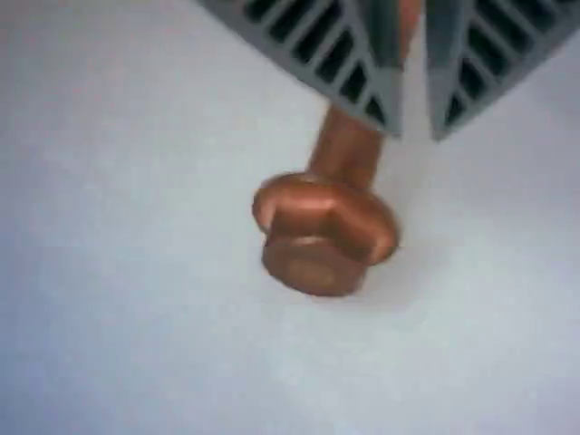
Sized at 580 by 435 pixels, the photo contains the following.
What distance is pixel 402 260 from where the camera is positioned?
0.533ft

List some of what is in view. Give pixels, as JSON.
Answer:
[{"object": "bolt", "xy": [325, 230]}]

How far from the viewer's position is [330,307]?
0.17 m

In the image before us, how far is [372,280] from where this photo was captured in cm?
16.7
